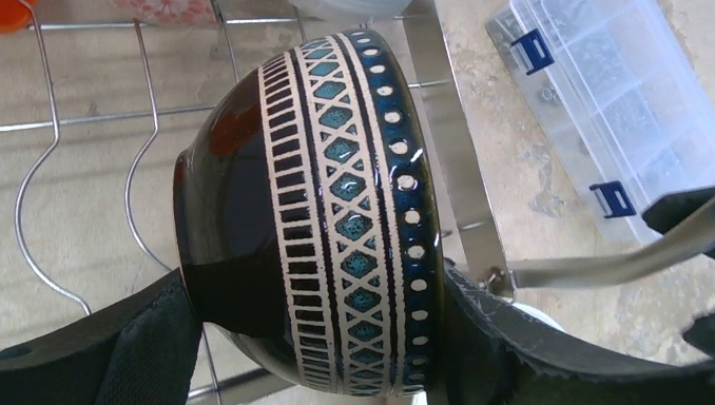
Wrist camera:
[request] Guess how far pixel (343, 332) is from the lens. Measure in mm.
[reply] 101 millimetres, roughly.
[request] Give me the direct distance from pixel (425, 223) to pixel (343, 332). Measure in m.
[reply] Around 0.030 metres, point to point.
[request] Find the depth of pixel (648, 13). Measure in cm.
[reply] 35.4 centimetres.
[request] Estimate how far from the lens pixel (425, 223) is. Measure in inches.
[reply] It's roughly 3.8 inches from the lens.
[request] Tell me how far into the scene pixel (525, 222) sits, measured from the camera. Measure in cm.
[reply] Maybe 32.8 centimetres.
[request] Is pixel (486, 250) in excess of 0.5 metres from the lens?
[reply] Nope.
